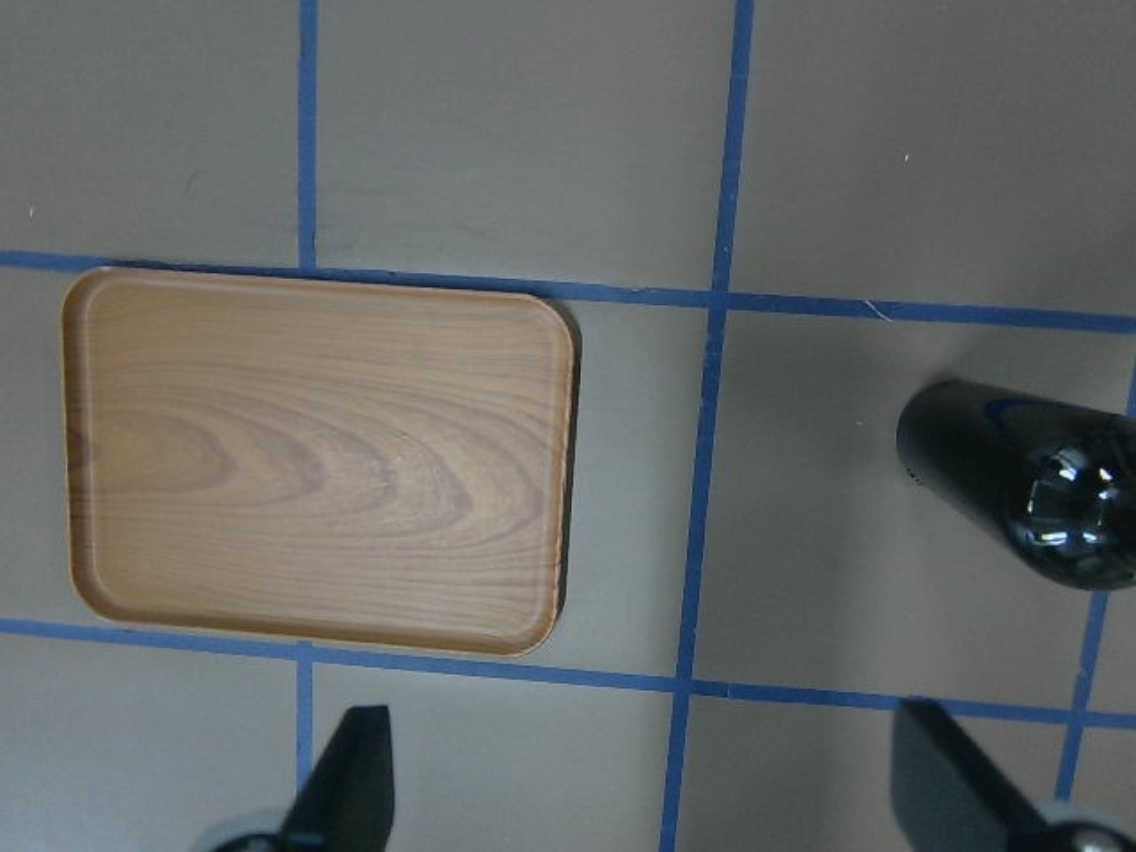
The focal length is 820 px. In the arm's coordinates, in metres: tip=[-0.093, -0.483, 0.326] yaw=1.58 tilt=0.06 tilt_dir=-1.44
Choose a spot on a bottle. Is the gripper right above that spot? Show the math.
Bottle: at (1039, 469)
Going straight down, the gripper lands at: (631, 455)
Offset right in the picture ≈ 0.163 m
Offset up in the picture ≈ 0.016 m
Picture right, in the arm's axes = (cos(yaw), sin(yaw)) = (cos(1.58), sin(1.58)) = (-0.009, 1.000)
Picture up, in the arm's axes = (-sin(yaw), cos(yaw)) = (-1.000, -0.009)
Move = offset right × picture right + offset up × picture up = 0.163 × (-0.009, 1.000) + 0.016 × (-1.000, -0.009) = (-0.017, 0.163) m
New position = tip + move = (-0.093, -0.483) + (-0.017, 0.163) = (-0.110, -0.320) m
Length of the move = √((-0.017)² + 0.163²) = 0.164 m
Lined up (within 0.02 m)? 0.164 ≥ 0.02, so no
